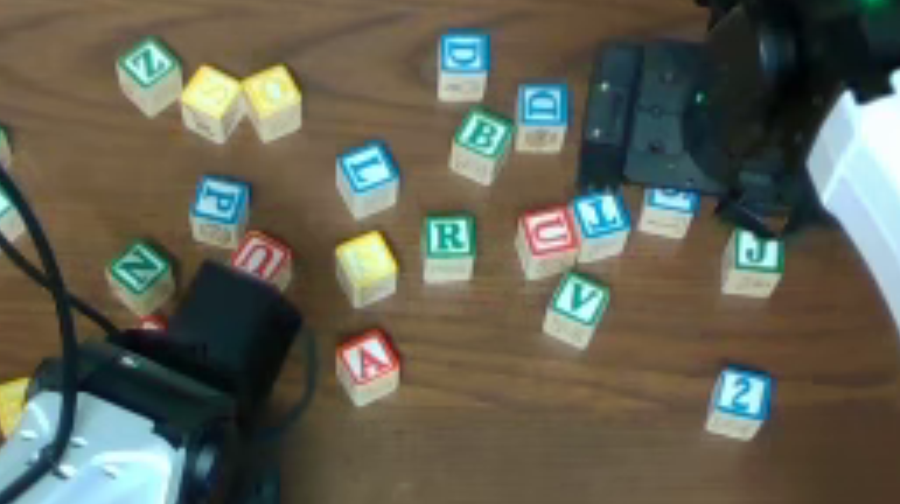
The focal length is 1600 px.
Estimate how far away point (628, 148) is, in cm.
71.7
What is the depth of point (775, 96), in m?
0.552
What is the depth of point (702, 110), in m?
0.674
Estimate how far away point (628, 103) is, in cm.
73.7
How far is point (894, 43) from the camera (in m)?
0.526
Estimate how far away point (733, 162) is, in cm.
66.9
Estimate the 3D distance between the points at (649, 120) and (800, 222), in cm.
8.4
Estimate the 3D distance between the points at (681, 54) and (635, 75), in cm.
2.7
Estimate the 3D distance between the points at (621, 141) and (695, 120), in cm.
5.3
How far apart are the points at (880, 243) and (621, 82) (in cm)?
23.2
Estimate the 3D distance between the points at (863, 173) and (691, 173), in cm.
19.2
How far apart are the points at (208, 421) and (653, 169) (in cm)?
24.1
